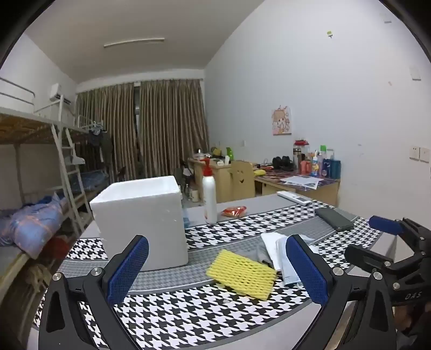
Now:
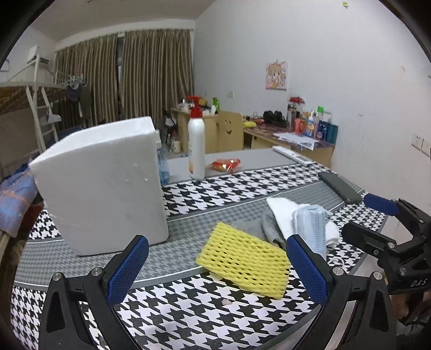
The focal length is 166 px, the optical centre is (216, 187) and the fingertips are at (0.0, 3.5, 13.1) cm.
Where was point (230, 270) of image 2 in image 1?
[229, 279]
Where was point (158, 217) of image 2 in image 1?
[182, 247]
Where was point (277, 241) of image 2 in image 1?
[266, 262]
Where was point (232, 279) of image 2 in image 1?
[231, 285]
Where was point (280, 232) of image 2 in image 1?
[268, 256]
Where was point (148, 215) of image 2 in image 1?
[175, 245]
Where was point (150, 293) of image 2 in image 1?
[173, 295]
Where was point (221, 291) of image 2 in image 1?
[223, 295]
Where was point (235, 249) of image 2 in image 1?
[233, 266]
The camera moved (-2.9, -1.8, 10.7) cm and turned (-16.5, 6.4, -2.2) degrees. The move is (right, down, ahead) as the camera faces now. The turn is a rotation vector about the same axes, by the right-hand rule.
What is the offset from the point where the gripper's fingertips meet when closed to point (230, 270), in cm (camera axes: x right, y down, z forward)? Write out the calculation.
Match in image 1: (229, 279)
Lens distortion: too large to triangulate
Estimated depth ≈ 17.4 cm
Right of the camera ≈ 1.6 cm
Down from the camera ≈ 9.5 cm
From the fingertips = (right, down, depth) - fingertips = (1.6, 9.5, 17.4) - (0.0, 3.5, 13.1) = (1.6, 6.0, 4.3) cm
Between the fingers? no
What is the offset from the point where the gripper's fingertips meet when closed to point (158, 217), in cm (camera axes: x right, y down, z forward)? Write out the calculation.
Match in image 1: (182, 247)
Lens distortion: too large to triangulate
Estimated depth ≈ 20.2 cm
Right of the camera ≈ -7.4 cm
Down from the camera ≈ 3.8 cm
From the fingertips = (right, down, depth) - fingertips = (-7.4, 3.8, 20.2) - (0.0, 3.5, 13.1) = (-7.4, 0.3, 7.1) cm
Between the fingers? no
